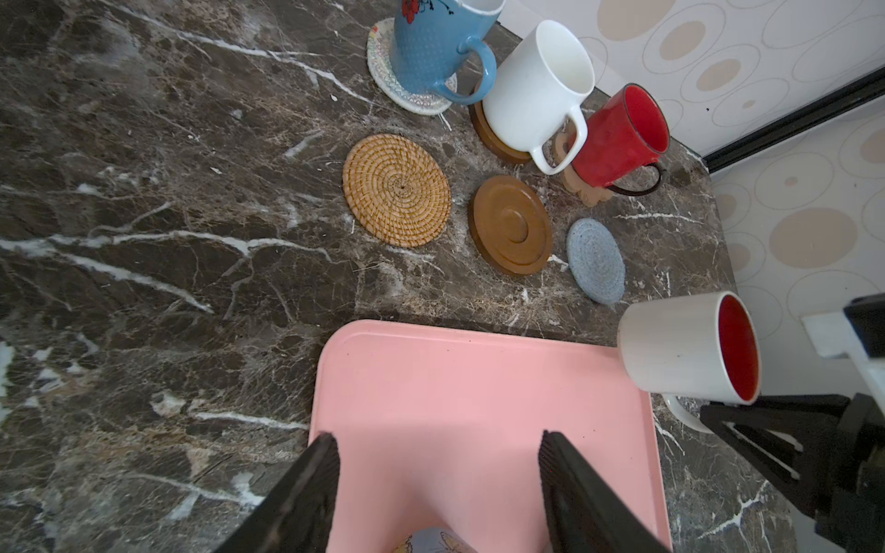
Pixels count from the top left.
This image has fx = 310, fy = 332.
how far the rattan coaster at [398, 192] from gripper fingers
[A] 235 millimeters [B] 158 millimeters
=> A
Estimate the straight-line distance from the gripper tips to the pale blue-grey round coaster at [591, 246].
[A] 378 millimeters [B] 89 millimeters [C] 184 millimeters
=> A
How far must I translate sideways so my jaws align with the pink tray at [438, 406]?
=> 2 millimeters right
How far in the gripper's pointing direction does the pink tray lie beyond the fingertips?
[A] 126 millimeters [B] 86 millimeters [C] 187 millimeters
=> A
By how much should the gripper move forward to bring its tips level with the brown disc coaster at [511, 231]?
[A] 266 millimeters [B] 454 millimeters
=> A
Do I correct left or right to get aligned with the brown paw-shaped coaster at [591, 194]?
[A] left [B] right
=> B
